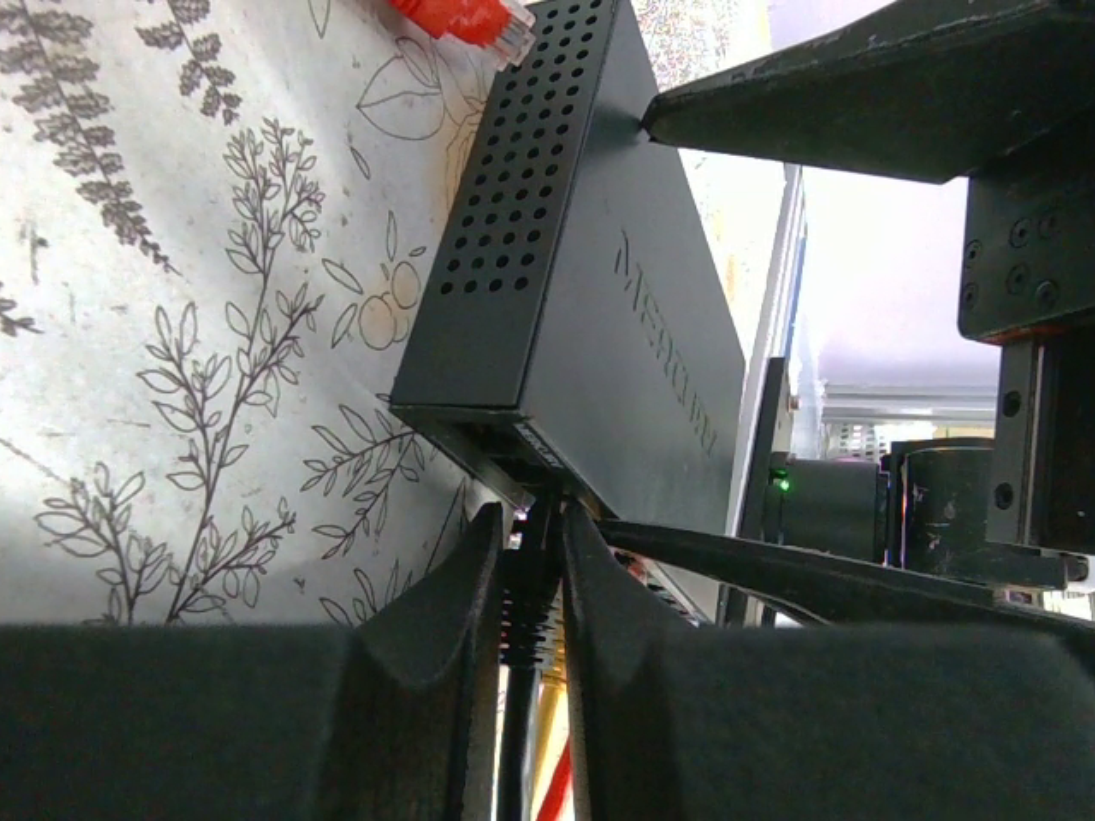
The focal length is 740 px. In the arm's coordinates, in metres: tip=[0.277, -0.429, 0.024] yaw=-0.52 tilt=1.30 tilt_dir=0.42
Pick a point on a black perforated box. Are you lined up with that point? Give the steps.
Black perforated box: pixel (570, 377)
Going straight down, the gripper lands at: (535, 510)
Offset right in the image ≈ -0.013 m (as if seen from straight overhead; perspective puts the point's pixel right of the landing spot)
Offset up in the image ≈ 0.026 m
Image right, in the arm's axes = (cos(yaw), sin(yaw)) = (cos(-0.52), sin(-0.52)) = (0.868, -0.497)
Image up, in the arm's axes = (-sin(yaw), cos(yaw)) = (0.497, 0.868)
Move = offset right × image right + offset up × image up = -0.013 × (0.868, -0.497) + 0.026 × (0.497, 0.868) = (0.002, 0.029) m
Goal = tip + move = (0.277, -0.429) + (0.002, 0.029) = (0.279, -0.400) m
Distance to move = √(0.002² + 0.029²) = 0.029 m
Lined up (within 0.02 m)? 0.029 ≥ 0.02, so no
